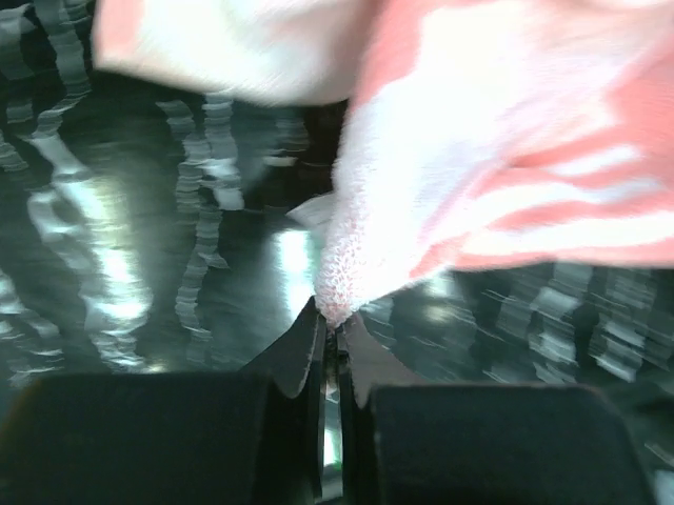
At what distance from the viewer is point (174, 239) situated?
0.215 meters

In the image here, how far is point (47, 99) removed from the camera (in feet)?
0.604

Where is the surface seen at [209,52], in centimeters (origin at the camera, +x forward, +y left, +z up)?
(18.9, 6.0, 9.5)

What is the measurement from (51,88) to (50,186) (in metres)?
0.044

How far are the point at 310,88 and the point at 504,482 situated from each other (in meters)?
0.210

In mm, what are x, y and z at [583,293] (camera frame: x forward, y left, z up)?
(314, -189, -28)

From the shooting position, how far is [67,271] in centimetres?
20.3

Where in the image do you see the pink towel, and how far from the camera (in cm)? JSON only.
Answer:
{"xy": [495, 168], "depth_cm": 17.1}

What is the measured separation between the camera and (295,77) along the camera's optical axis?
0.205 m

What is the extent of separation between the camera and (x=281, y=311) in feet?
0.794

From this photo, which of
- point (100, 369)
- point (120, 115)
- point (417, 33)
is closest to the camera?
point (417, 33)

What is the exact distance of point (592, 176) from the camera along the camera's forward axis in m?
0.177

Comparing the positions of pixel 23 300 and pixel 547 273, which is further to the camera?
pixel 547 273

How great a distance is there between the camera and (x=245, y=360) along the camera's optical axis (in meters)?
0.087

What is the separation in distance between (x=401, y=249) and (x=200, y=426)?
0.115 m

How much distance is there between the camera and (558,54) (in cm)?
17.5

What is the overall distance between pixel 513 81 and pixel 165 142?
0.164 m

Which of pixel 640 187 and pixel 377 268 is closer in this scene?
pixel 377 268
